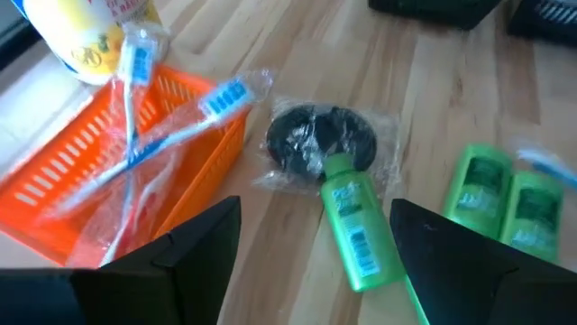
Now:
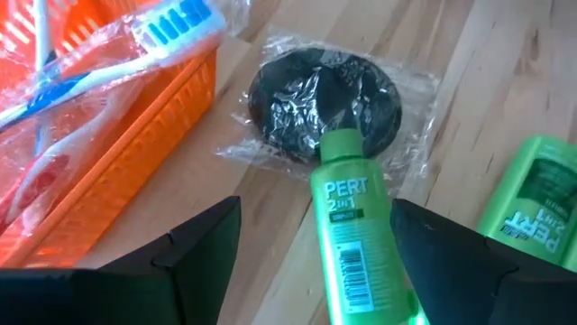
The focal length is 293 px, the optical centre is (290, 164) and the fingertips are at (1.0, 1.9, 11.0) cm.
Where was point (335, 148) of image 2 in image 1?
[334, 167]
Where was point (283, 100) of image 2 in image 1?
[292, 141]
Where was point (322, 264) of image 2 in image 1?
[339, 249]
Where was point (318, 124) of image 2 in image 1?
[320, 154]
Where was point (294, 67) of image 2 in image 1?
[296, 118]
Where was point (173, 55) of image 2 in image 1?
[223, 119]
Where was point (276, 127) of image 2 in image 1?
[290, 161]
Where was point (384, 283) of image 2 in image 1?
[383, 252]
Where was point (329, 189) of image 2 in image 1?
[335, 195]
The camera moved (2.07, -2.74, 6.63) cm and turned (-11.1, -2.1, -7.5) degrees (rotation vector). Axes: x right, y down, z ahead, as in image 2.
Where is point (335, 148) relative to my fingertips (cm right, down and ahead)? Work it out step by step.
In image 1: (334, 167)
Lens distortion: small
Without the rotation = (334, 167) rotated by (11.1, 2.1, 7.5) degrees = (349, 116)
Disparity in y = 116 - 148 = -32 px
Pixels from centre = 116 - 164 = -48 px
Depth = (focal length * move down - pixels from centre * move ahead) / disparity = (293 * (-2.74) - (-48) * 6.63) / (-32) = (-802.82 - (-318.24)) / (-32) = -484.58 / (-32) = 15.1 cm
Right of the camera = (x - centre x) * depth / focal length = (335 - 290) * 15.1 / 293 = 2.3 cm
Down from the camera = (y - centre y) * depth / focal length = (148 - 164) * 15.1 / 293 = -0.8 cm
Offset = (right, down, depth) - fingertips = (2.3, -0.8, 15.1) - (1.0, 1.9, 11.0) = (1.3, -2.7, 4.1) cm
Between the fingers? no
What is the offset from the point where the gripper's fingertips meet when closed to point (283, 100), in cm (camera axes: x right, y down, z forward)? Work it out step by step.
In image 1: (292, 141)
Lens distortion: small
Without the rotation = (292, 141) rotated by (11.1, 2.1, 7.5) degrees = (310, 84)
Disparity in x = 310 - 283 = 27 px
Pixels from centre = 310 - 290 = 20 px
Depth = (focal length * move right - pixels from centre * move ahead) / disparity = (293 * 2.07 - 20 * 6.63) / 27 = (606.51 - 132.6) / 27 = 473.91 / 27 = 17.6 cm
Right of the camera = (x - centre x) * depth / focal length = (283 - 290) * 17.6 / 293 = -0.4 cm
Down from the camera = (y - centre y) * depth / focal length = (100 - 164) * 17.6 / 293 = -3.8 cm
Offset = (right, down, depth) - fingertips = (-0.4, -3.8, 17.6) - (1.0, 1.9, 11.0) = (-1.4, -5.7, 6.6) cm
Between the fingers? no
